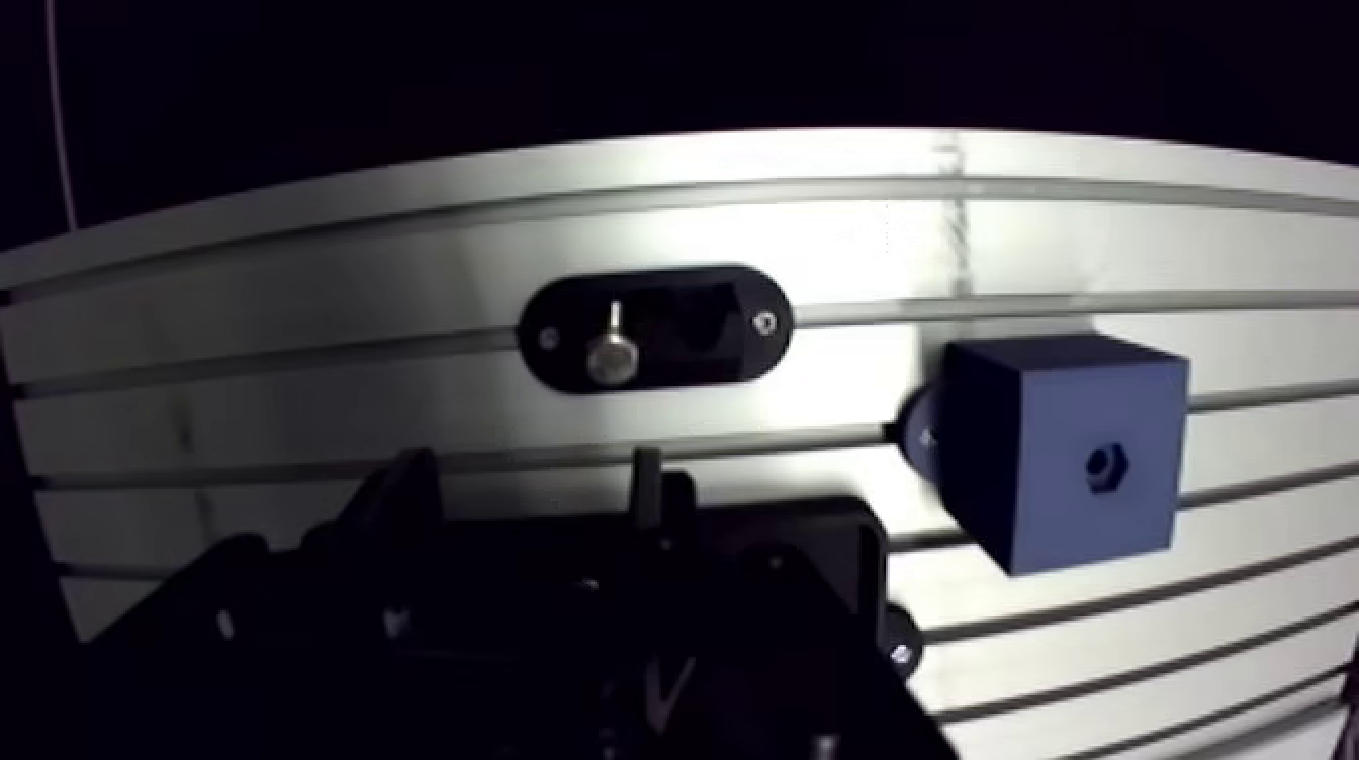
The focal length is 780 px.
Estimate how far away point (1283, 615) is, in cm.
34.2
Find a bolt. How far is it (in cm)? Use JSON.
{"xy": [767, 322], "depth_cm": 29.1}
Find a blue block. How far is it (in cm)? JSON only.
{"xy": [1064, 405], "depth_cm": 23.8}
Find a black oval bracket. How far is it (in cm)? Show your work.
Position in the image: (668, 328)
Edges: (519, 339), (791, 319)
Apparent span = √((791 − 519)² + (339 − 319)²) = 273 px
True span ≈ 10.3 cm
Distance = focal length × true span / apparent span = 780 × 10.3 / 273 = 29.4 cm
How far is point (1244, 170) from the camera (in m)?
0.288
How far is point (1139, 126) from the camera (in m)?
0.288
